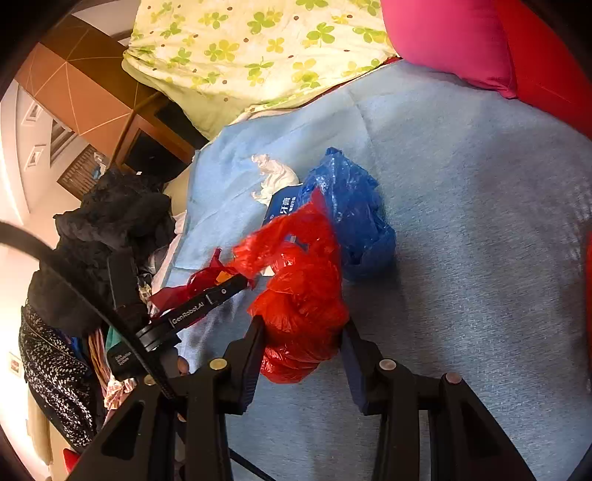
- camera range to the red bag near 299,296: 10.6 centimetres
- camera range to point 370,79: 35.8 centimetres
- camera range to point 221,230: 38.8 centimetres
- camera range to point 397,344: 12.8 centimetres
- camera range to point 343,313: 11.0 centimetres
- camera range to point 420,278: 13.9 centimetres
